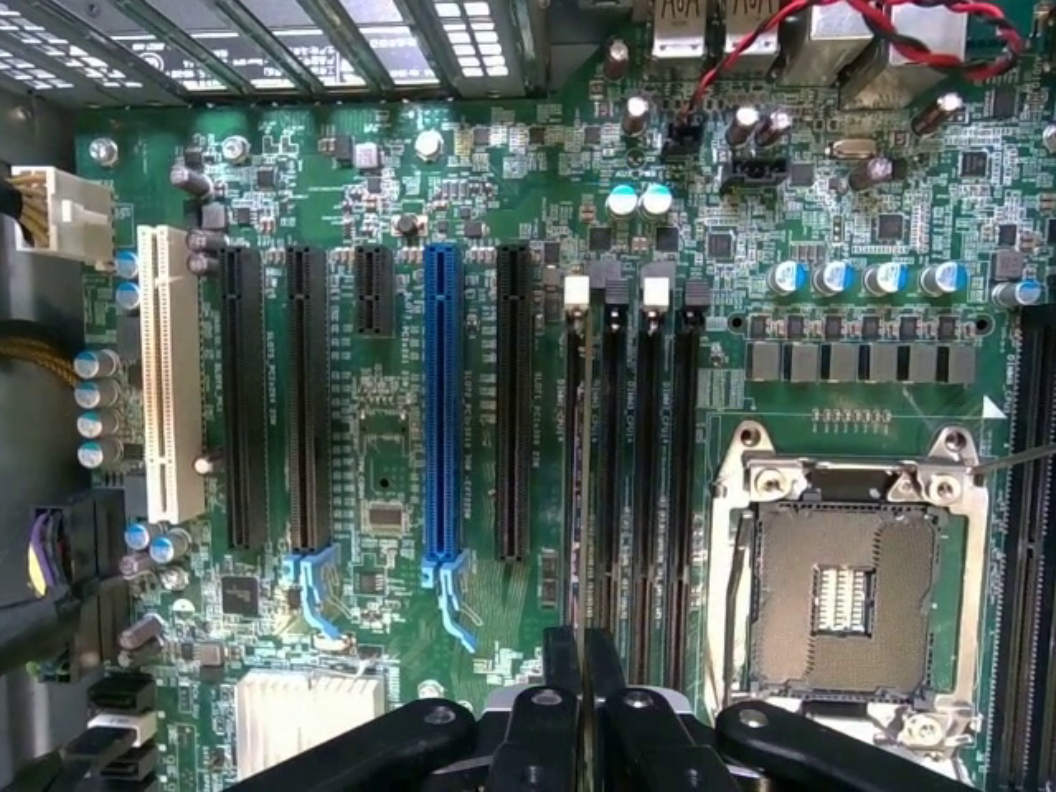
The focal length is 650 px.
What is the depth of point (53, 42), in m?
0.15
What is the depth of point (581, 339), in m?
0.19
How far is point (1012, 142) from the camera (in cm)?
17.4
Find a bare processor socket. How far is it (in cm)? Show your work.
Pixel: (858, 578)
Edge pixels: (707, 581), (982, 594)
Apparent size = sqrt((982 - 707)**2 + (594 - 581)**2) = 275 px
True size ~ 7.8 cm
Depth = focal length * true size / apparent size = 650 * 7.8 / 275 = 18.4 cm
